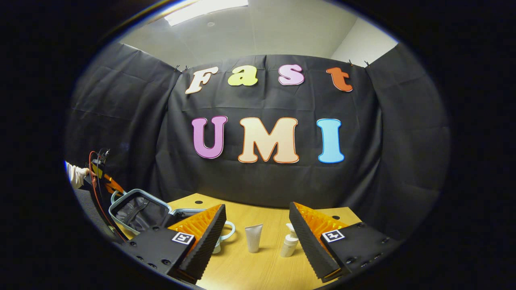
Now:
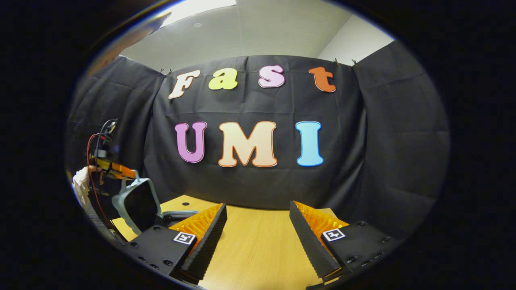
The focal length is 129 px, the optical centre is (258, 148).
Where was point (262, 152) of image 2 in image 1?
[284, 148]
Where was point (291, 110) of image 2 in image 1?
[312, 107]
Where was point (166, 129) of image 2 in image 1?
[181, 124]
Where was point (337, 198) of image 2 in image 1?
[356, 196]
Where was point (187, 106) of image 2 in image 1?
[205, 101]
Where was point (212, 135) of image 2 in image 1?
[232, 130]
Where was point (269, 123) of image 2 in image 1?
[291, 120]
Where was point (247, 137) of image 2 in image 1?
[269, 133]
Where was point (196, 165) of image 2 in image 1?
[212, 161]
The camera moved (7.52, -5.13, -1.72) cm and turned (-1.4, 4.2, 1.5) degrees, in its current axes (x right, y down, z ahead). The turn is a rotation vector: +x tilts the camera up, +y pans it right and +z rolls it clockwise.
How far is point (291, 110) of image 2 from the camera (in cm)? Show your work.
In image 1: (312, 107)
Lens distortion: too large to triangulate
Estimated depth ≈ 81.3 cm
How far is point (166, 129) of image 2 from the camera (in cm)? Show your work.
In image 1: (181, 124)
Lens distortion: too large to triangulate
Estimated depth ≈ 88.9 cm
